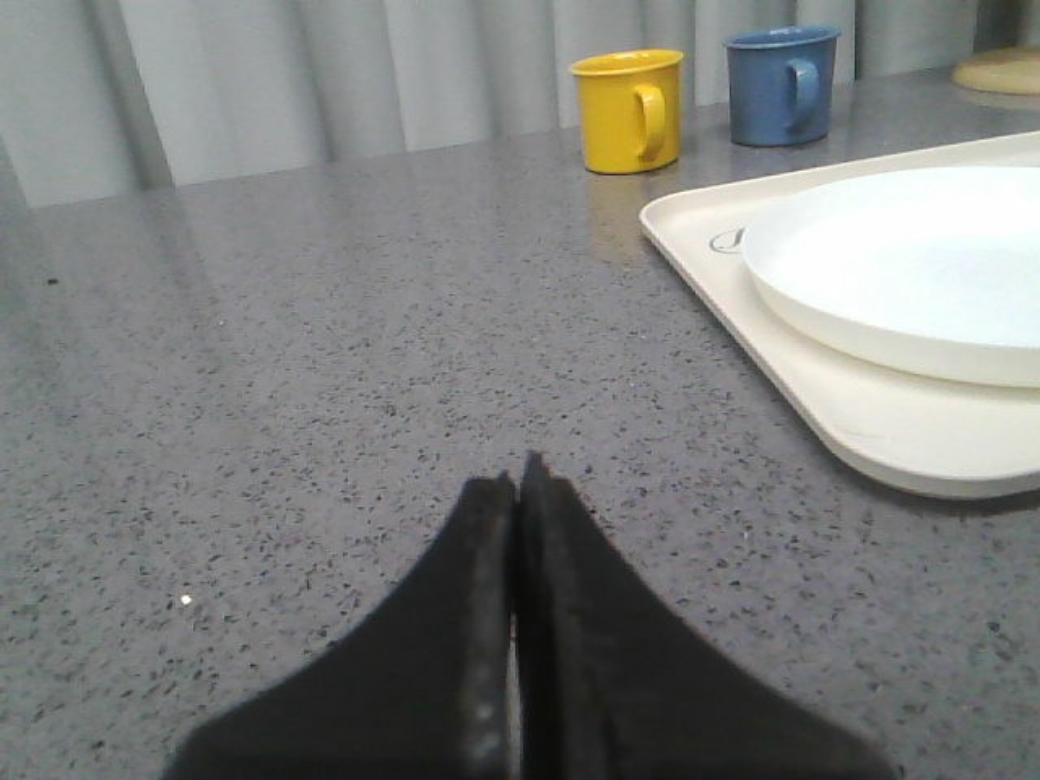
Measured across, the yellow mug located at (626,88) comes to 0.066 meters.
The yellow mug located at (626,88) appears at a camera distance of 0.505 meters.
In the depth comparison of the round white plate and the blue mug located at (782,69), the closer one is the round white plate.
